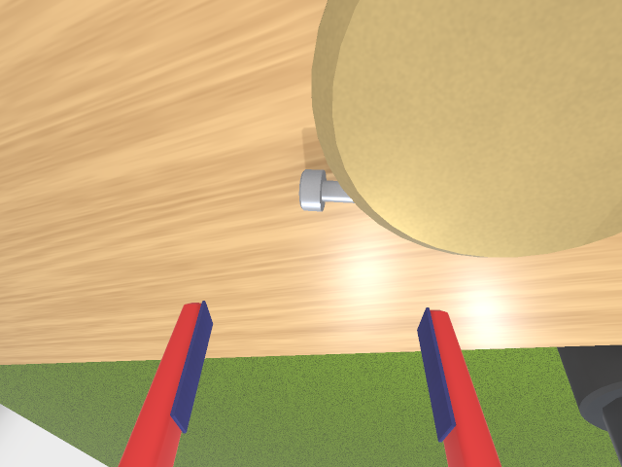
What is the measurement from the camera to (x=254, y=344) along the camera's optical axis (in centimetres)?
34.7

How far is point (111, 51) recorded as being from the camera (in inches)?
7.28

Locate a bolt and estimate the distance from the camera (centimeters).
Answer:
(319, 191), 19.3 centimeters

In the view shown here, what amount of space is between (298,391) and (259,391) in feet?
0.95

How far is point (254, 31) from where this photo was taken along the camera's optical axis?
16.7 centimetres

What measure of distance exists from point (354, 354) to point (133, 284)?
71.72 inches

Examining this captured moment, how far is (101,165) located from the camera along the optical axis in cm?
23.6

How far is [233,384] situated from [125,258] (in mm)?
2456

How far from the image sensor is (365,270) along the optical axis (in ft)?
0.84

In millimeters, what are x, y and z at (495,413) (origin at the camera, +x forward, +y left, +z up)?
(2126, -1060, -1032)

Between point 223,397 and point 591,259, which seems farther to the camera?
point 223,397

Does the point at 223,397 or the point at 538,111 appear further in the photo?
the point at 223,397

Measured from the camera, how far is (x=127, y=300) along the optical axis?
335mm

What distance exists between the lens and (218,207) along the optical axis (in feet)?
0.79

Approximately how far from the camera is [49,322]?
39.3 centimetres

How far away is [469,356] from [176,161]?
192.3 cm

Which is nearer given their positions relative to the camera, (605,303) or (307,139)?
(307,139)

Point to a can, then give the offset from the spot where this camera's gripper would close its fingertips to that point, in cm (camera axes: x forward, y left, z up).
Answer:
[475, 120], offset (-8.3, -2.3, 4.8)

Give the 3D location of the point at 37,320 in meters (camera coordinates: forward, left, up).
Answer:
(0.395, 0.292, -0.093)
